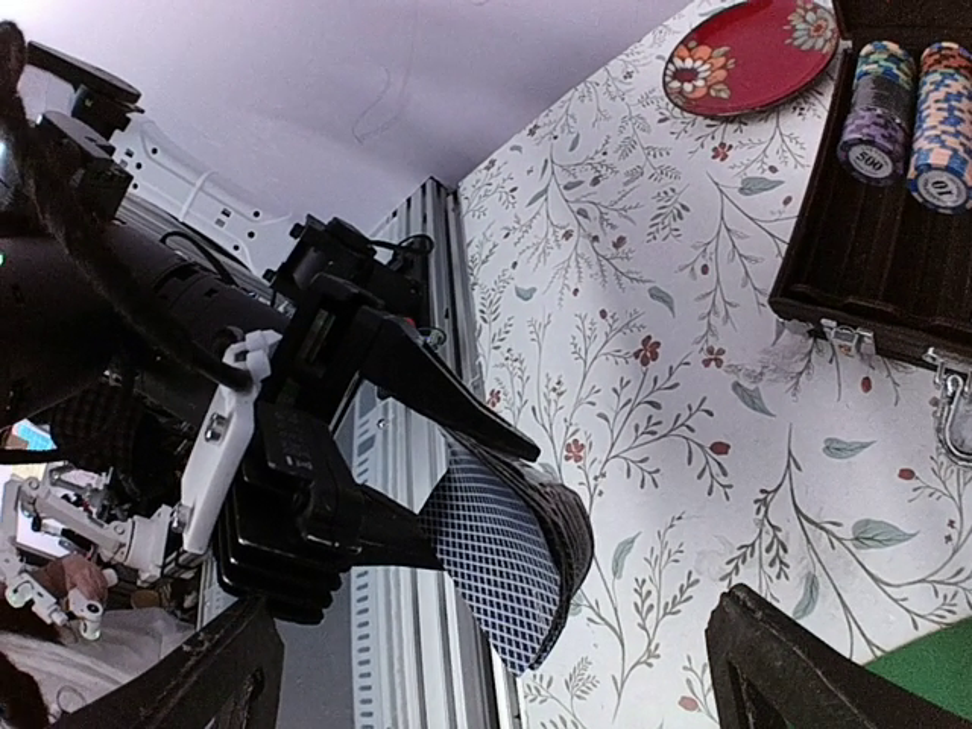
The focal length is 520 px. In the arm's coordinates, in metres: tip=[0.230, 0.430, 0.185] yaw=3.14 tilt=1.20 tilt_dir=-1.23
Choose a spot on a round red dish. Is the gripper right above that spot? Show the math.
Round red dish: at (757, 52)
Where the gripper would land: (744, 633)
Offset right in the picture ≈ 0.157 m
Offset up in the picture ≈ 0.380 m
Picture right, in the arm's axes = (cos(yaw), sin(yaw)) = (cos(3.14), sin(3.14)) = (-1.000, 0.002)
Picture up, in the arm's axes = (-sin(yaw), cos(yaw)) = (-0.002, -1.000)
Move = offset right * picture right + offset up * picture up = 0.157 * (-1.000, 0.002) + 0.380 * (-0.002, -1.000) = (-0.158, -0.380) m
Goal = tip + move = (0.230, 0.430) + (-0.158, -0.380) = (0.072, 0.050) m
Distance to move = sqrt((-0.158)^2 + (-0.380)^2) = 0.412 m
Lined up (within 0.02 m)? 0.412 >= 0.02, so no
